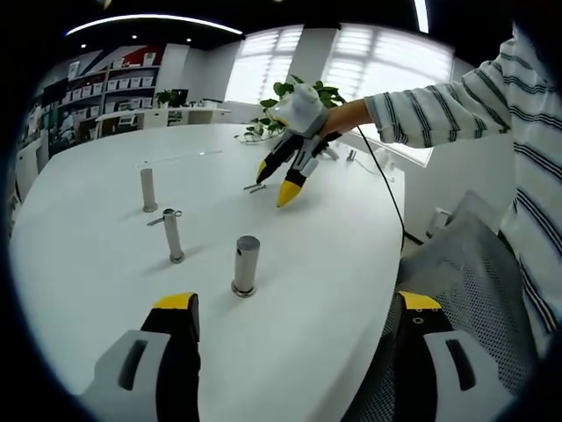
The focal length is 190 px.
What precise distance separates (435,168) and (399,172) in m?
0.942

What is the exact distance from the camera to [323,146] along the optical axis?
0.951 ft

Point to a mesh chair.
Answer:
[457,264]

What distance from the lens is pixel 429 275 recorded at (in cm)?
21.6

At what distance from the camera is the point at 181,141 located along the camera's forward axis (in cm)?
56.5

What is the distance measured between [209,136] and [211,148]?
0.208m

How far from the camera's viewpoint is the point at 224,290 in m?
0.169

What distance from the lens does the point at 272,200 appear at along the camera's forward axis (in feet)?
1.169

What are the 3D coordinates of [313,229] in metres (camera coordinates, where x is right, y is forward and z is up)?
(0.034, 0.309, -0.024)

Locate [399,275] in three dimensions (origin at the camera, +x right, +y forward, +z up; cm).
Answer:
(18.7, 27.6, -10.7)

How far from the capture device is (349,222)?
36.4 centimetres

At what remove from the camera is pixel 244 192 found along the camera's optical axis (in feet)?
1.174

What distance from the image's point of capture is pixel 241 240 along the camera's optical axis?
0.485ft

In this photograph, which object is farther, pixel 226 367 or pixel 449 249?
pixel 449 249

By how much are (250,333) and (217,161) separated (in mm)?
448

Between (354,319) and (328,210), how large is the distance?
0.244m

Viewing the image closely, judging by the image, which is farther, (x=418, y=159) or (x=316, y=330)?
(x=418, y=159)

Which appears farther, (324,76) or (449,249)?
(324,76)
